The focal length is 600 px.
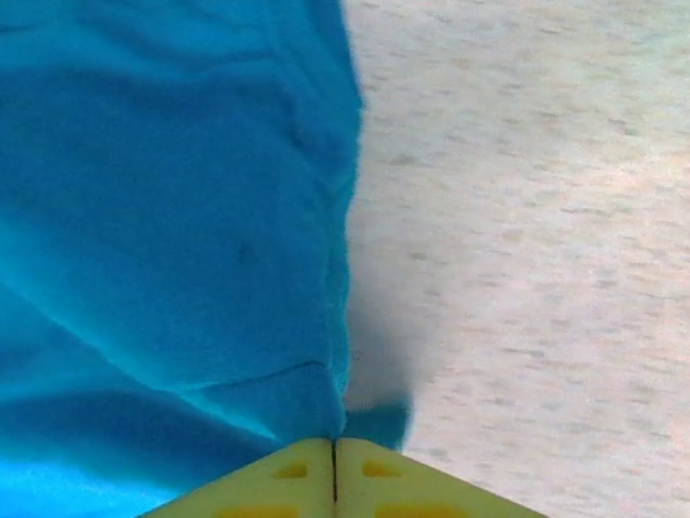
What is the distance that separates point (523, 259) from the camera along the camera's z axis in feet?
0.857

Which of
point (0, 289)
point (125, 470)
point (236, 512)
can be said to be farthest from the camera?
point (0, 289)

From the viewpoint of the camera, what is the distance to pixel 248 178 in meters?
0.248

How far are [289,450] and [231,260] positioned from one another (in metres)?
0.153

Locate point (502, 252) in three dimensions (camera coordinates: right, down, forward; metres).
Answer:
(0.068, -0.003, 0.262)

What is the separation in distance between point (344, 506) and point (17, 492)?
0.699 feet

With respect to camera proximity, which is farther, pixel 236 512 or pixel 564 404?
pixel 564 404

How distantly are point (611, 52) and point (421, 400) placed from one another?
179 mm

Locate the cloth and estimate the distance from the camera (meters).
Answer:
(143, 230), 0.235 meters

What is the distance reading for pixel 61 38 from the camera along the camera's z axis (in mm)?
270

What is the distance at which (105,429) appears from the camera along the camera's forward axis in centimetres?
21.7

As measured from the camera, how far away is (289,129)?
0.850ft

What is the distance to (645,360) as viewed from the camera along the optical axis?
0.829 feet

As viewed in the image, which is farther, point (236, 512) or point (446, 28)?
point (446, 28)

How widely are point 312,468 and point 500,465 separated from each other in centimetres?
19.1

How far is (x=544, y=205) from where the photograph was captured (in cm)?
26.4

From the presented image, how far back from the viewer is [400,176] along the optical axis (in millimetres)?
269

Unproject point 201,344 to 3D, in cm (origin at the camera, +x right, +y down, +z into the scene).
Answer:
(-5.2, 3.1, 21.4)
